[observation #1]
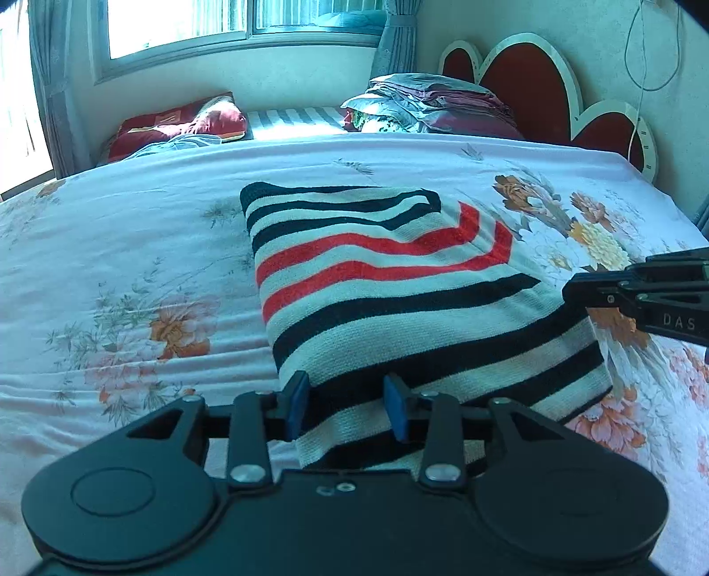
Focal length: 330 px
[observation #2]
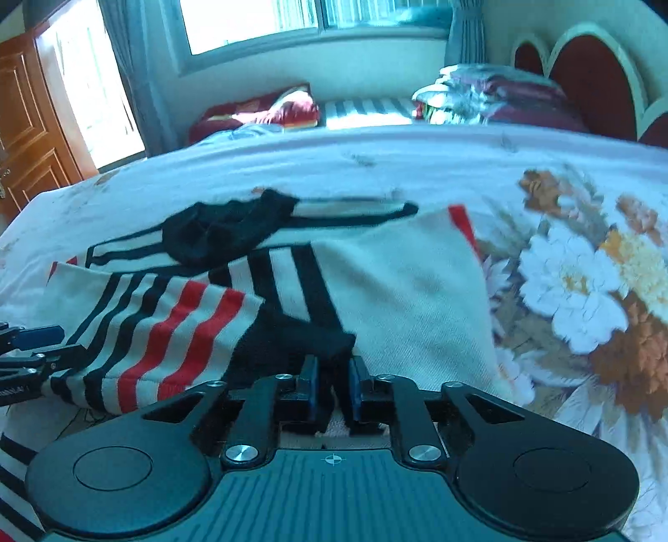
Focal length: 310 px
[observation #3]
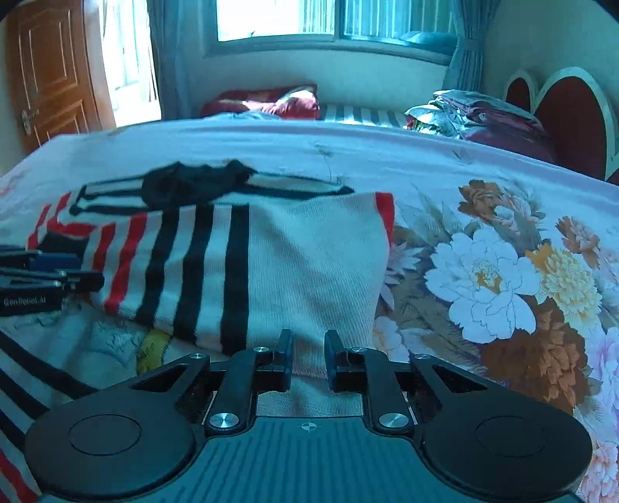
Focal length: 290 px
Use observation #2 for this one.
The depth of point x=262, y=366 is 7.4 inches.
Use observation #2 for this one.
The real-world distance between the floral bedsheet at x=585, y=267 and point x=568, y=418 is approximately 6.4 inches.
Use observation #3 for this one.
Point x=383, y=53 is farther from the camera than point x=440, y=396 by 52.9 inches.
